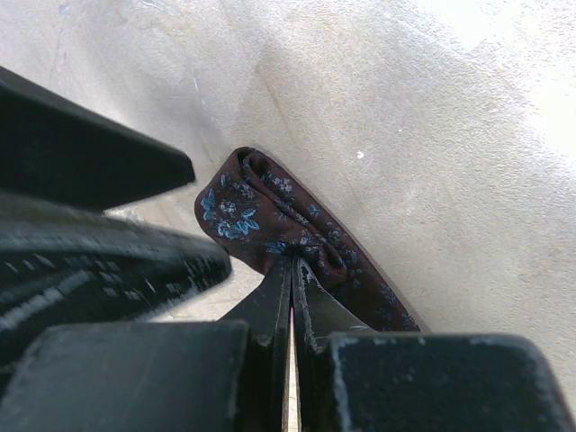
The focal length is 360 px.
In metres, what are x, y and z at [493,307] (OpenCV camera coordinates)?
(0.072, 0.031, 0.127)

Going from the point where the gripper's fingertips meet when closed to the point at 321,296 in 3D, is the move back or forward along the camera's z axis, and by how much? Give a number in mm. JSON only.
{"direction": "back", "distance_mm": 51}

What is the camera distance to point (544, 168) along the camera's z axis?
0.362 feet

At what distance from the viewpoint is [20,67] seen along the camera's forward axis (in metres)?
0.216

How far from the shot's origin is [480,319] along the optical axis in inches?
5.13

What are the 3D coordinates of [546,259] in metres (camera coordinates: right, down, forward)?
(0.083, 0.013, 0.116)

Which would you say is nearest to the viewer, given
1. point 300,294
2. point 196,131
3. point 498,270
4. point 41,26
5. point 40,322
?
point 40,322

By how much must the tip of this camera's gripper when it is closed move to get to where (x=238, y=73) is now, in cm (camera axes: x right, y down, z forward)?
(-2.3, -8.1, 0.1)

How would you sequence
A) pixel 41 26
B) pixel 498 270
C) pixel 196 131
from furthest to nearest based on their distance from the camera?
pixel 41 26
pixel 196 131
pixel 498 270

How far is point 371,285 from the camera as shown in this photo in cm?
13.9

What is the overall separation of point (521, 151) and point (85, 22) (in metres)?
0.213

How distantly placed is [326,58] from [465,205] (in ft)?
0.243

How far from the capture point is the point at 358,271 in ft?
0.458

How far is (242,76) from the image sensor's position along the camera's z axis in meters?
0.150

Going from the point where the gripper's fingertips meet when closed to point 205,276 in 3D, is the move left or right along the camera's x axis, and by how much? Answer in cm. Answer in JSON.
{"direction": "left", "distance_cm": 2.3}

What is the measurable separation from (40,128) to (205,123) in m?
0.075

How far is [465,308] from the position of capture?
0.431 feet

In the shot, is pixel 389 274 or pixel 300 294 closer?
pixel 300 294

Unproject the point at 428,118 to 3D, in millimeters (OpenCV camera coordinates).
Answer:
(46, -36, 122)

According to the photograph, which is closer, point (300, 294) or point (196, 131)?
point (300, 294)

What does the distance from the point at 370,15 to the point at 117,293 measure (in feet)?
0.389

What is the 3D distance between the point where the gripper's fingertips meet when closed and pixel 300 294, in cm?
4.9

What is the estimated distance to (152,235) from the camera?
0.279ft

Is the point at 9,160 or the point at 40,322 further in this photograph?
the point at 9,160

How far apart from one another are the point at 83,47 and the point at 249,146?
0.117 metres

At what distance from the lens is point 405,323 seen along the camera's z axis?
138 mm

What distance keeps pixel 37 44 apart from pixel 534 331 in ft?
0.940
